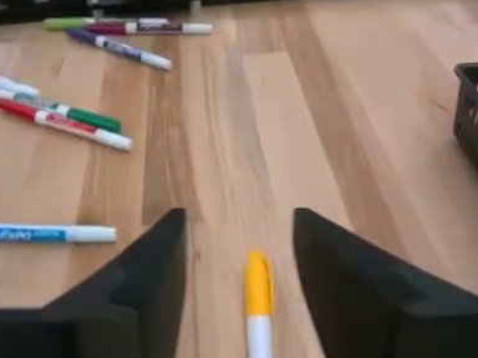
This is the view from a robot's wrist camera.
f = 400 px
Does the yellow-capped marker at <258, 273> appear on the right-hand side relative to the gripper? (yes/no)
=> yes
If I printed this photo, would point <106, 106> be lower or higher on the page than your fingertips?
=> higher
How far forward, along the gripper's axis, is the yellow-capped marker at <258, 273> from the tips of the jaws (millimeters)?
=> 93 millimeters
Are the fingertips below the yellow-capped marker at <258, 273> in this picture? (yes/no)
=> no
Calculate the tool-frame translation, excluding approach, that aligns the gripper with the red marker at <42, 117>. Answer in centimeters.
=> left by 13.9 centimeters / down by 3.2 centimeters
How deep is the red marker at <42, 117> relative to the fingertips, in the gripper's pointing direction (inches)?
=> 8.5 inches
